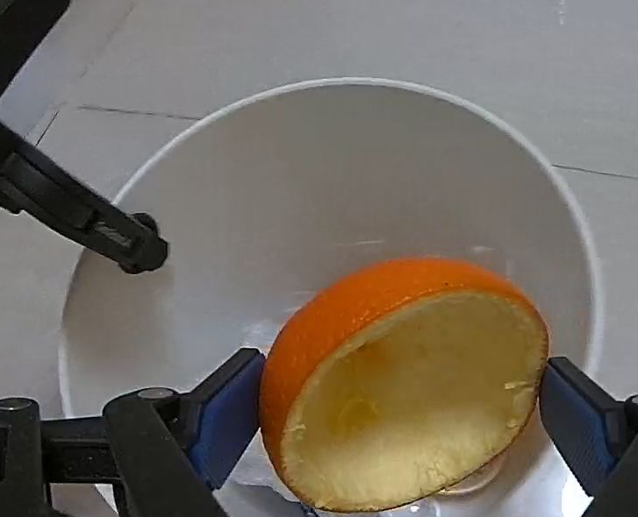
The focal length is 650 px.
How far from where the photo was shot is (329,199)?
354 millimetres

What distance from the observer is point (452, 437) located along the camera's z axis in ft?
0.43

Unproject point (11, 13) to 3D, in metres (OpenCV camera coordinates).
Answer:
(-0.095, -0.071, 0.173)

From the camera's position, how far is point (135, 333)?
33.0cm

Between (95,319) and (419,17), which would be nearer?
(95,319)

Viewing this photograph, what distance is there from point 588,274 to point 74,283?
221 millimetres

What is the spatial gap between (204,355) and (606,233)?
0.35m

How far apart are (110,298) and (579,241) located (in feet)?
0.72

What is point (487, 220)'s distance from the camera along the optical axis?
30.4 centimetres

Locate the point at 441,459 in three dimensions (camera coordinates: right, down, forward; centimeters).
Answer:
(2.5, 4.2, 13.1)

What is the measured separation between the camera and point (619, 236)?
51.8 centimetres

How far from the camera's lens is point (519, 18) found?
2.131 ft

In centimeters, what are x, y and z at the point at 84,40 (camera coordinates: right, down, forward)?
(-33.0, -29.1, 82.5)

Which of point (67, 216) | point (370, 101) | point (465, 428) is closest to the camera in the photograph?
point (465, 428)

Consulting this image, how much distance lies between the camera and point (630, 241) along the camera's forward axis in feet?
1.68

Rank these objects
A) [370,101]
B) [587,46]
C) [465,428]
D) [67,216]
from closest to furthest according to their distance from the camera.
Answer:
[465,428] → [67,216] → [370,101] → [587,46]

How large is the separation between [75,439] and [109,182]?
60.1 centimetres

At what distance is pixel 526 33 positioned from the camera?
25.12 inches

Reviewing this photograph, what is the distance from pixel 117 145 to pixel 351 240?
1.322ft

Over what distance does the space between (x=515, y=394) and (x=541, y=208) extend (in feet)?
0.50

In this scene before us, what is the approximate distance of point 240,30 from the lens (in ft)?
2.44

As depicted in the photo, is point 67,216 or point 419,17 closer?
point 67,216

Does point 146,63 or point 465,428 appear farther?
point 146,63
